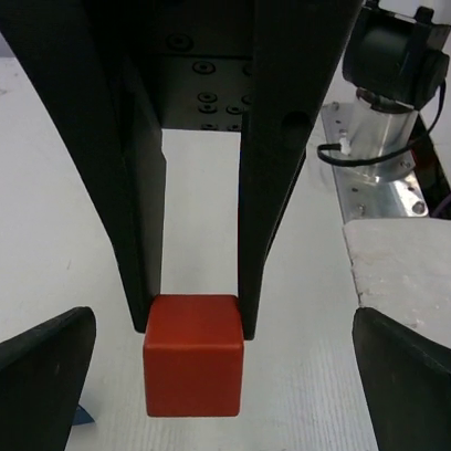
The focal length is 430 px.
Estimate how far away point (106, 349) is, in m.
0.363
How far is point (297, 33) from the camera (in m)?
0.091
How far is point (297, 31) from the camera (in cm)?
9.1
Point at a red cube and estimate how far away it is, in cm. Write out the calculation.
Position in the image: (195, 345)
Edges: (193, 295), (193, 416)
Size in the image = 416 - 295 = 121 px
Actual size ≈ 4.0 cm
Depth = focal length × actual size / size in the image = 430 × 4.0 / 121 = 14.2 cm
